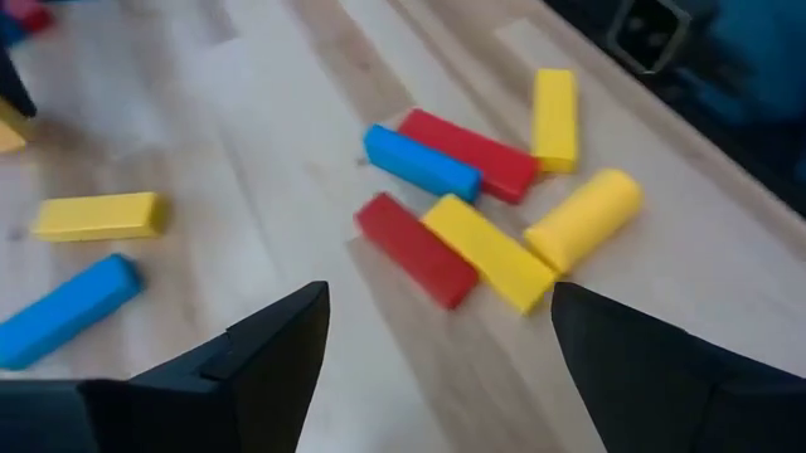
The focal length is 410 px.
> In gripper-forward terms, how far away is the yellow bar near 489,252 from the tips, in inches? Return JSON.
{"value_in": 4.1}
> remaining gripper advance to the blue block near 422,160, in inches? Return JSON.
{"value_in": 5.6}
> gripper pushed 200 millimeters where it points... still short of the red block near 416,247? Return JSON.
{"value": false}
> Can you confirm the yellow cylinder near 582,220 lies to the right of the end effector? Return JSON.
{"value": true}
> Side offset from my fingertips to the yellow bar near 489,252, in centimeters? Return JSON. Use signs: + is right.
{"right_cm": 3.3}
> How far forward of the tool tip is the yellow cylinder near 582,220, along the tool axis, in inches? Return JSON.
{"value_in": 3.9}
